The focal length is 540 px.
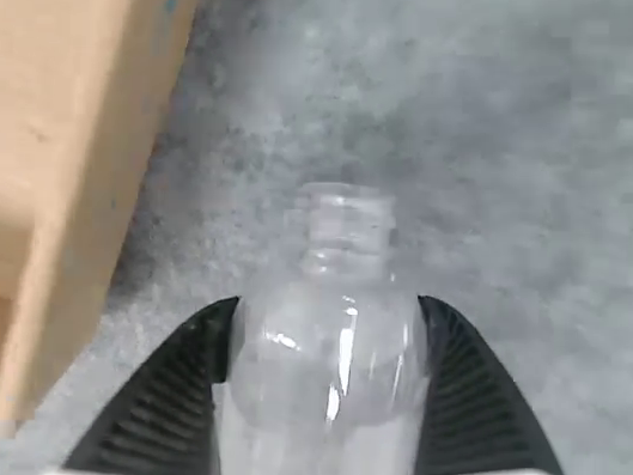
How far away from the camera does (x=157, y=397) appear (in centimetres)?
9.7

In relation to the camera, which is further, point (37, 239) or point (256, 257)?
point (256, 257)

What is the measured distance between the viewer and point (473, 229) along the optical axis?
0.158 m

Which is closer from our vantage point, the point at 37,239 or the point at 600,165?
the point at 37,239

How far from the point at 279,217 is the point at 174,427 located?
7.6 cm

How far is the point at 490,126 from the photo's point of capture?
0.488ft

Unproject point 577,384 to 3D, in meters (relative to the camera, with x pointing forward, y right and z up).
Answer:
(0.174, 0.086, -0.049)

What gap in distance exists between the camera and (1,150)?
149mm

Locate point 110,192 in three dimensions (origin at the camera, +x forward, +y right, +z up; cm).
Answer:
(12.2, -4.5, 1.0)

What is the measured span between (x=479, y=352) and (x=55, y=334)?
90mm

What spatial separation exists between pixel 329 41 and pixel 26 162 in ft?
0.287

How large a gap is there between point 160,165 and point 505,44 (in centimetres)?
10.0

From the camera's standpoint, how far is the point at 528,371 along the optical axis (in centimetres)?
17.3

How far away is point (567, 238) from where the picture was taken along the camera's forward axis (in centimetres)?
15.9

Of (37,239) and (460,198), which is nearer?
(37,239)

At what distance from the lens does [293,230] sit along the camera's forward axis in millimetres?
158

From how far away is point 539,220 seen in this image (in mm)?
158
